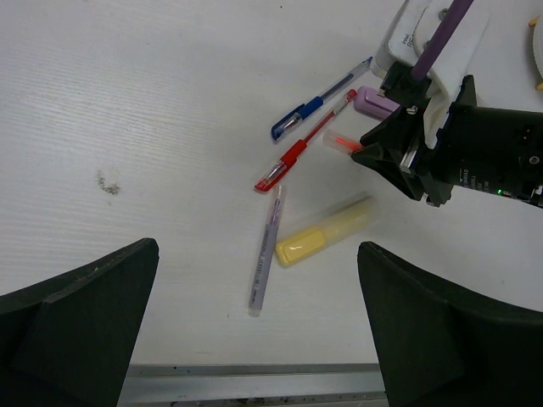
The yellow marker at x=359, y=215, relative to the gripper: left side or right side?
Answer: Right.
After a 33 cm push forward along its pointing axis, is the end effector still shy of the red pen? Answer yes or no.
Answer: No.
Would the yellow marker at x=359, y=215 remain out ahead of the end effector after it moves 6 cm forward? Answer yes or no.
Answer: Yes.
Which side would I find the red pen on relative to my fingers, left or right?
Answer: Right.
